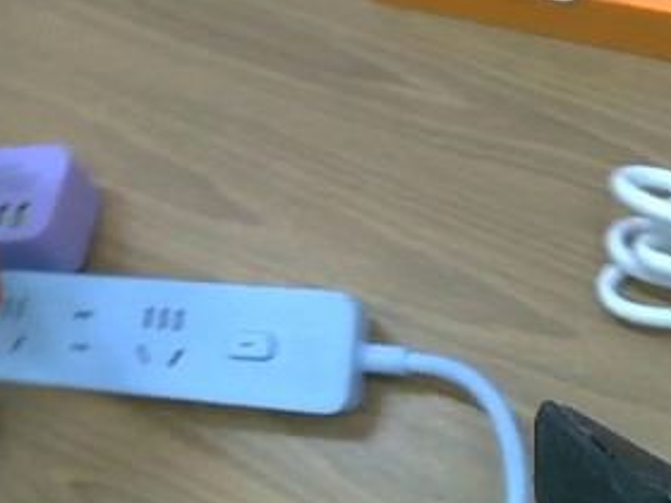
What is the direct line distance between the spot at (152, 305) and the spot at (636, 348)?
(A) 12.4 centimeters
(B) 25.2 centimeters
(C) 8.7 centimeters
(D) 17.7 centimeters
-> D
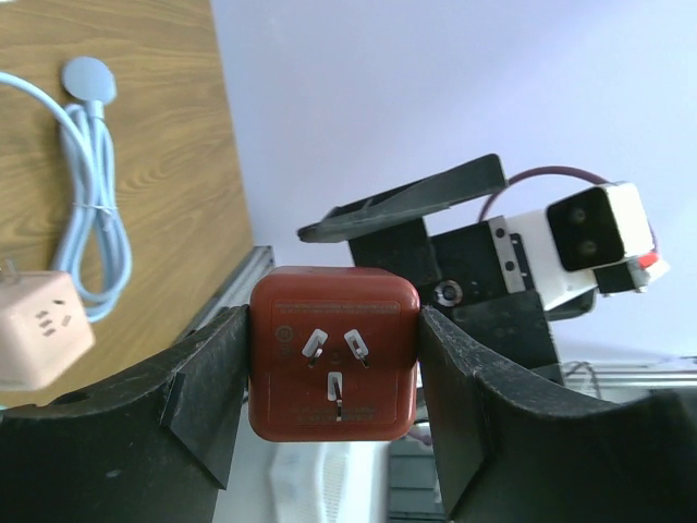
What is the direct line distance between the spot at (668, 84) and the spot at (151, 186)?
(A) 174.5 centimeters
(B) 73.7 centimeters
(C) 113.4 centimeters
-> B
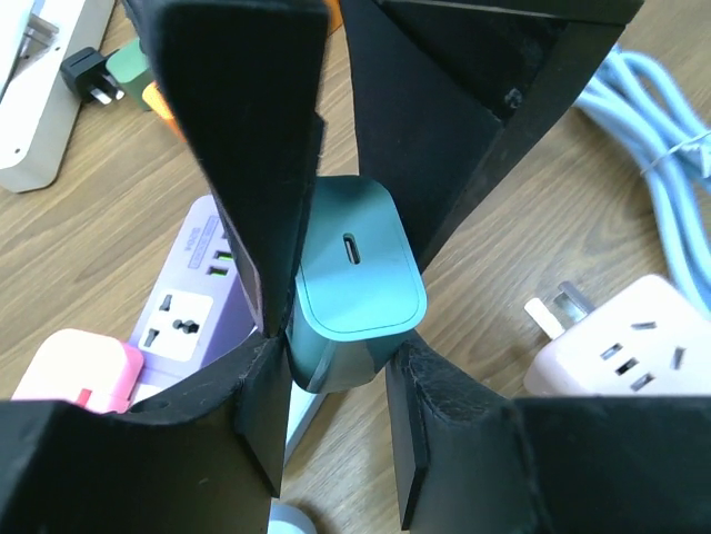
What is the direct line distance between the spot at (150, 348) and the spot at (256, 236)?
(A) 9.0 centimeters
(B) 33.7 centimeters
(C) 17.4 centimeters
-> C
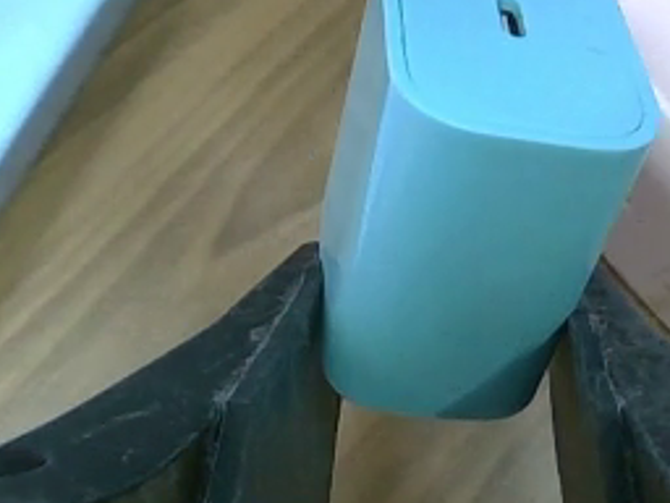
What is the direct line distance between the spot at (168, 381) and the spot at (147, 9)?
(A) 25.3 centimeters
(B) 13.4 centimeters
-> B
